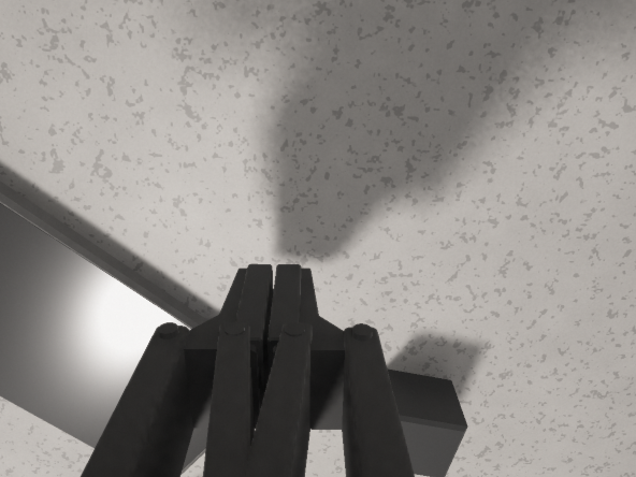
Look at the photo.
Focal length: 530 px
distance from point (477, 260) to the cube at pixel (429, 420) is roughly 54mm
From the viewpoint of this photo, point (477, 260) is 176mm away.
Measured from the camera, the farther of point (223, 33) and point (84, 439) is point (84, 439).
